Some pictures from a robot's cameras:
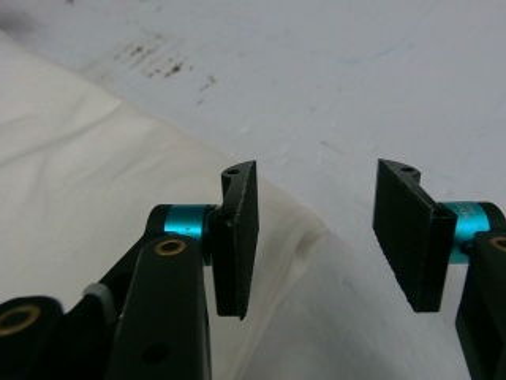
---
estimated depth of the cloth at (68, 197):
0.191 m
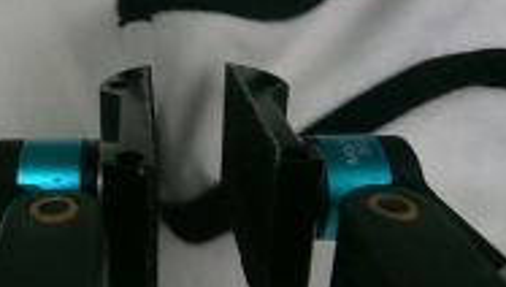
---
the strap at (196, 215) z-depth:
0.112 m
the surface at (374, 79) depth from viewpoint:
0.155 m
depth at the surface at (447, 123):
0.158 m
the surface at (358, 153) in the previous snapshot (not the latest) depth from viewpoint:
0.170 m
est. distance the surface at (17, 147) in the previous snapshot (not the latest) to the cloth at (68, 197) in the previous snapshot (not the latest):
0.063 m
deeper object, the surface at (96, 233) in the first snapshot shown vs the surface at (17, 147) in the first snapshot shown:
the surface at (17, 147) in the first snapshot shown
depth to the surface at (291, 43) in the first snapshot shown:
0.234 m
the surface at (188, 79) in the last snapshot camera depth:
0.126 m
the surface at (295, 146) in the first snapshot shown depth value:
0.181 m
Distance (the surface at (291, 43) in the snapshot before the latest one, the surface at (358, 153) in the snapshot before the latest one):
0.107 m
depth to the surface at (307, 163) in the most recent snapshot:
0.080 m
